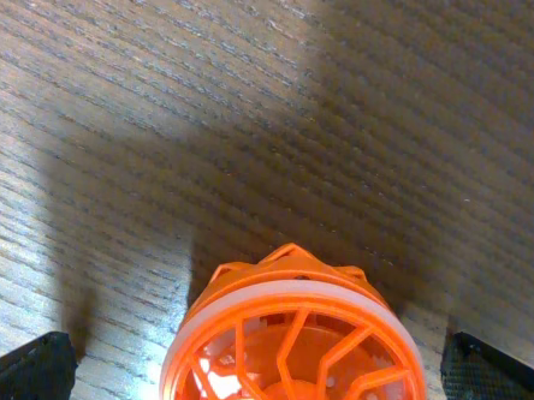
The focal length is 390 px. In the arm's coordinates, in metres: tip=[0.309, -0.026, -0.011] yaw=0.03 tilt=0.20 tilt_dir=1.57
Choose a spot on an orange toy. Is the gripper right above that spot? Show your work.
Orange toy: at (292, 356)
Spot straight below the gripper: (248, 354)
Gap right in the picture ≈ 0.007 m
Gap up in the picture ≈ 0.015 m
Picture right, in the arm's axes = (cos(yaw), sin(yaw)) = (cos(0.03), sin(0.03)) = (1.000, 0.030)
Picture up, in the arm's axes = (-sin(yaw), cos(yaw)) = (-0.030, 1.000)
Move = gap right · picture right + gap up · picture up = 0.007 · (1.000, 0.030) + 0.015 · (-0.030, 1.000) = (0.007, 0.015) m
Target = tip + move = (0.309, -0.026) + (0.007, 0.015) = (0.316, -0.011) m
Length of the move = √(0.007² + 0.015²) = 0.017 m
Lined up (within 0.02 m)? 0.017 < 0.02, so yes
